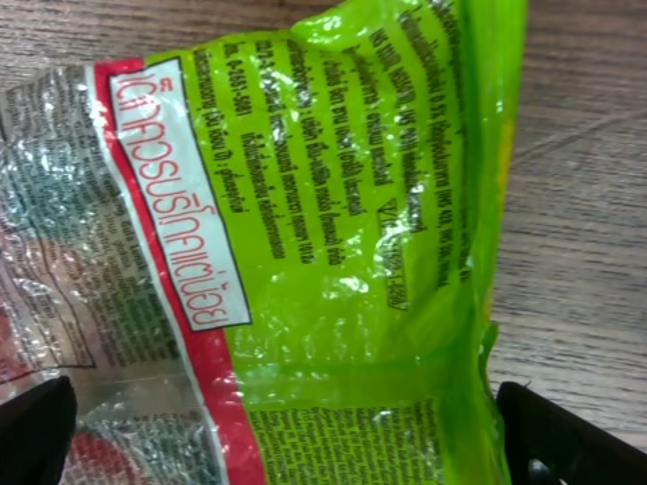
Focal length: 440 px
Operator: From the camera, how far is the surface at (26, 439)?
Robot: 0.073 metres
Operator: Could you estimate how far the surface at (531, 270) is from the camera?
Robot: 0.107 metres
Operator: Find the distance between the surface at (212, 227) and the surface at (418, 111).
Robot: 0.045 metres
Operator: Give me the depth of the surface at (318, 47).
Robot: 0.081 metres
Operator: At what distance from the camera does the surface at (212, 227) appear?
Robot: 0.085 metres
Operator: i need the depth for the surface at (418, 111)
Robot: 0.082 metres
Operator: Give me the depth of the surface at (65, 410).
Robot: 0.087 metres
